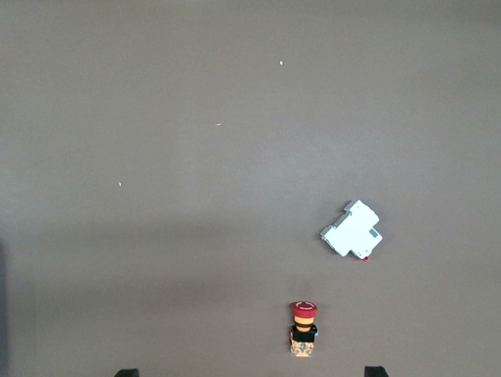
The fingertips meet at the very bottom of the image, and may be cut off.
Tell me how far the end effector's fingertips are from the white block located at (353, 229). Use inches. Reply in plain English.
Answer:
Straight-line range from the fingertips to the white block located at (353, 229): 16 inches.
